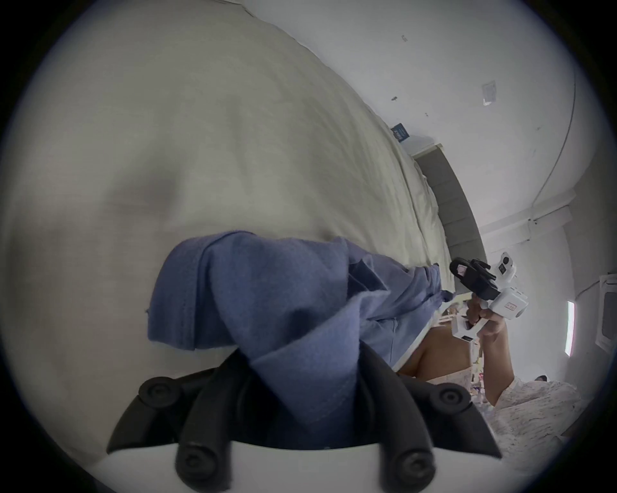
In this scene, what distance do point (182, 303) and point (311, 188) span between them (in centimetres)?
14.7

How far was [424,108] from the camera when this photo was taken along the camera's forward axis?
85.7 centimetres

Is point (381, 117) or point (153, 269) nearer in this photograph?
point (153, 269)

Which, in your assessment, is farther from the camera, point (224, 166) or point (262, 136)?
point (262, 136)

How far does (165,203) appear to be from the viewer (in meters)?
0.079

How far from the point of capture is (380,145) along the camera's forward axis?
0.483 meters

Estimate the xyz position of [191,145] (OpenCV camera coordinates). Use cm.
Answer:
(-7.9, -6.9, 9.4)

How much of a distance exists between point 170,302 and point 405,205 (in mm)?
533

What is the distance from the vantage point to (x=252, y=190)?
0.123 m

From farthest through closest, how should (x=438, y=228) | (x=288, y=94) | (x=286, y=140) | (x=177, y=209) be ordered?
(x=438, y=228), (x=288, y=94), (x=286, y=140), (x=177, y=209)

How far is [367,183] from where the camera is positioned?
0.284m

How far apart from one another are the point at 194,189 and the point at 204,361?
10.0 cm

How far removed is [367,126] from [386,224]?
0.370m

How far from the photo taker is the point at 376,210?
0.281 m

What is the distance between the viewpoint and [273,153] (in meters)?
0.147

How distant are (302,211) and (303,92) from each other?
23.9cm

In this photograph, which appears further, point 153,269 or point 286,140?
point 286,140

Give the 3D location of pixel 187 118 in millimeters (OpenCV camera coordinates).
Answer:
(-90, -95, 93)

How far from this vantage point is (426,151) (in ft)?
3.858

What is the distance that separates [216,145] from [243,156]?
0.023m

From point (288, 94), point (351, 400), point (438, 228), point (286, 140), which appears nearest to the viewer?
point (351, 400)

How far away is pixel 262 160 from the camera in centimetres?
13.6

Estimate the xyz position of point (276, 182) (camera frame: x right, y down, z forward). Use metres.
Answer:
(-0.026, -0.053, 0.142)
